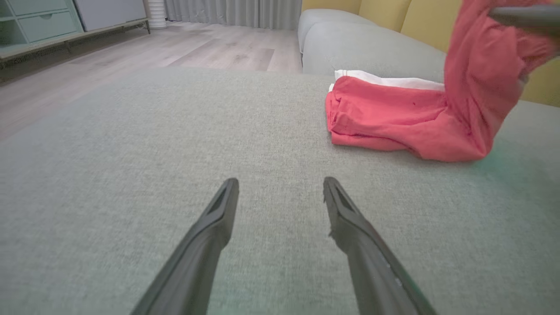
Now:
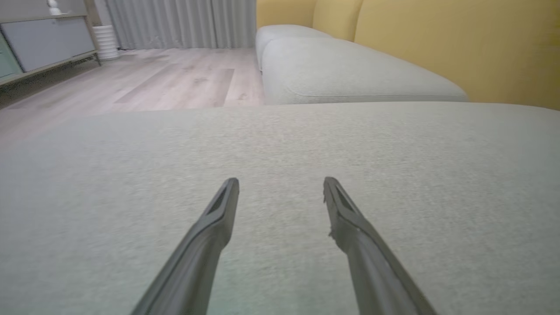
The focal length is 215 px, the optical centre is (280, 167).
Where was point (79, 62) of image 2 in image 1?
[130, 28]
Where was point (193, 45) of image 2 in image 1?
[236, 23]
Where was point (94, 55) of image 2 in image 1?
[145, 23]
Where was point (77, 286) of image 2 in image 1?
[200, 152]
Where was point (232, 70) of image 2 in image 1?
[272, 50]
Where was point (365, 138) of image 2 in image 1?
hidden
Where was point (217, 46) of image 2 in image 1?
[259, 26]
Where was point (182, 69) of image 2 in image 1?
[224, 44]
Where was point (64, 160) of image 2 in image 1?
[165, 88]
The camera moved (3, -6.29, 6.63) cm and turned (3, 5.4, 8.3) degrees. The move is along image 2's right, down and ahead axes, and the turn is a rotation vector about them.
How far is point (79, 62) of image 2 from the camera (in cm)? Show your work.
In image 1: (130, 28)
Lens distortion: too large to triangulate
Estimated depth ~ 223.9 cm
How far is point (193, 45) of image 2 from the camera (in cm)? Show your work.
In image 1: (236, 23)
Lens distortion: small
Without the rotation = (236, 23) rotated by (-3, -5.4, -8.3) degrees = (197, 44)
Shift in x = 197 - 193 = 4 px, too small to triangulate
Estimated depth ~ 310.1 cm
